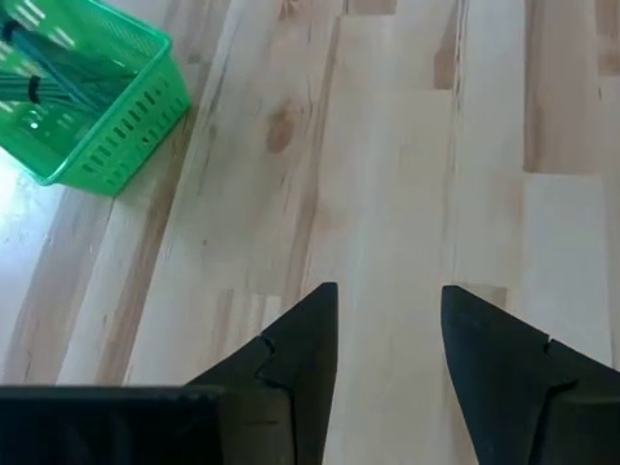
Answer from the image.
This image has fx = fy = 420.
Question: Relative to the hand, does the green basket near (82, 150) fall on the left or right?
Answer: left

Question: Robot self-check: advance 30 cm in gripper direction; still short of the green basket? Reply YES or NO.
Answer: NO

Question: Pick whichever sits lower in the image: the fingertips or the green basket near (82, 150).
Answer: the fingertips

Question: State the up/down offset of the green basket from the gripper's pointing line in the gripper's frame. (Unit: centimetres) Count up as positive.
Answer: 2.1

